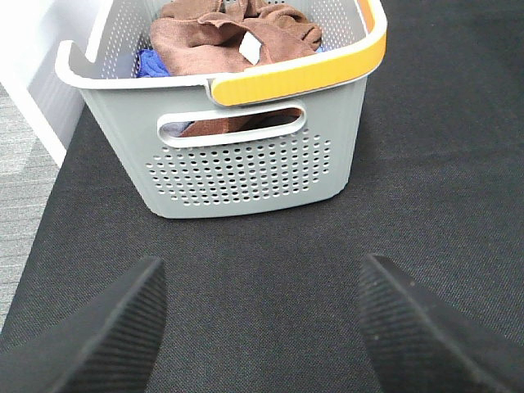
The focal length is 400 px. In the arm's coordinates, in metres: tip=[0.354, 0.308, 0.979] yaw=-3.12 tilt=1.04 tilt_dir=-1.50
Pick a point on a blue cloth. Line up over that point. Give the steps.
Blue cloth: at (150, 64)
Spot straight below the gripper: below the image
Gap right in the image ~ -0.149 m
Gap up in the image ~ 0.377 m
Image right, in the arm's axes = (cos(yaw), sin(yaw)) = (cos(-3.12), sin(-3.12)) = (-1.000, -0.022)
Image up, in the arm's axes = (-sin(yaw), cos(yaw)) = (0.022, -1.000)
Move = gap right * image right + gap up * image up = -0.149 * (-1.000, -0.022) + 0.377 * (0.022, -1.000) = (0.157, -0.374) m
New position = tip + move = (0.354, 0.308) + (0.157, -0.374) = (0.511, -0.066) m
Length of the move = sqrt(0.157**2 + (-0.374)**2) = 0.406 m
Lined up already (within 0.02 m)? 0.406 >= 0.02, so no
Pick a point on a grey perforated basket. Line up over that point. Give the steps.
Grey perforated basket: at (245, 164)
Spot straight below the gripper: below the image
Gap right in the image ~ -0.025 m
Gap up in the image ~ 0.192 m
Image right, in the arm's axes = (cos(yaw), sin(yaw)) = (cos(-3.12), sin(-3.12)) = (-1.000, -0.022)
Image up, in the arm's axes = (-sin(yaw), cos(yaw)) = (0.022, -1.000)
Move = gap right * image right + gap up * image up = -0.025 * (-1.000, -0.022) + 0.192 * (0.022, -1.000) = (0.029, -0.191) m
New position = tip + move = (0.354, 0.308) + (0.029, -0.191) = (0.383, 0.117) m
Length of the move = sqrt(0.029**2 + (-0.191)**2) = 0.193 m
Lined up already (within 0.02 m)? 0.193 >= 0.02, so no
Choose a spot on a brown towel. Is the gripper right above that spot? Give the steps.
Brown towel: at (230, 37)
Spot straight below the gripper: below the image
Gap right in the image ~ -0.048 m
Gap up in the image ~ 0.409 m
Image right, in the arm's axes = (cos(yaw), sin(yaw)) = (cos(-3.12), sin(-3.12)) = (-1.000, -0.022)
Image up, in the arm's axes = (-sin(yaw), cos(yaw)) = (0.022, -1.000)
Move = gap right * image right + gap up * image up = -0.048 * (-1.000, -0.022) + 0.409 * (0.022, -1.000) = (0.057, -0.408) m
New position = tip + move = (0.354, 0.308) + (0.057, -0.408) = (0.411, -0.100) m
Length of the move = sqrt(0.057**2 + (-0.408)**2) = 0.412 m
Lined up (within 0.02 m)? 0.412 >= 0.02, so no
